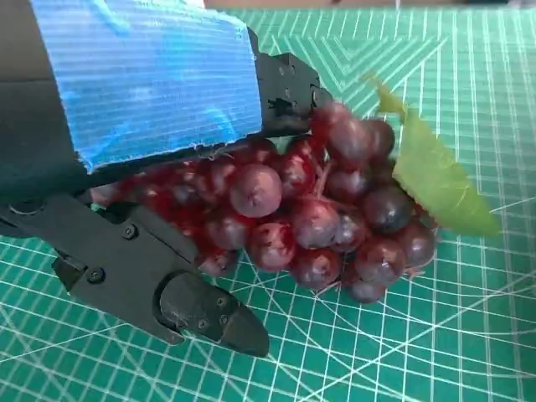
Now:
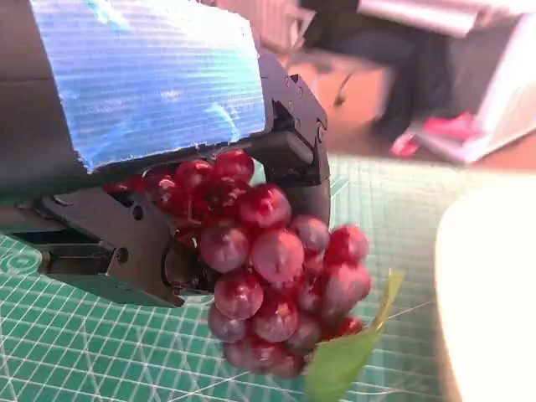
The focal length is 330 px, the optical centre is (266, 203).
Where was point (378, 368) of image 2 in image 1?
[479, 268]
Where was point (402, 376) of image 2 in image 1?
[512, 279]
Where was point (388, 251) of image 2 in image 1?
[496, 127]
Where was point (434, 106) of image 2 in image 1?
out of view
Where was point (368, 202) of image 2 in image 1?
[469, 65]
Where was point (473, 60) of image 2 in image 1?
out of view
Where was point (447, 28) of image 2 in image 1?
out of view
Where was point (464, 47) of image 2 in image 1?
out of view
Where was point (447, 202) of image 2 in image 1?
out of view
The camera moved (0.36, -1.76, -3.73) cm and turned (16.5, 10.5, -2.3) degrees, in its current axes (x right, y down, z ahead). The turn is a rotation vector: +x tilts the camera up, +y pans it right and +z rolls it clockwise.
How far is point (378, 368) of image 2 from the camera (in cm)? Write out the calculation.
In image 1: (479, 268)
Lens distortion: small
Without the rotation = (479, 268) rotated by (-16.5, -10.5, 2.3) degrees = (414, 371)
Parallax in x = 414 - 378 = 36 px
Pixels from centre = 414 - 266 = 148 px
Depth = (focal length × move right - pixels from centre × move ahead) / parallax = (330 × 0.36 - 148 × (-3.73)) / 36 = (118.8 - (-552.04)) / 36 = 670.84 / 36 = 18.6 cm
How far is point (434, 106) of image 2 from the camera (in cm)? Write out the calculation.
In image 1: out of view, so can't triangulate
Depth by eye ≈ 154.5 cm
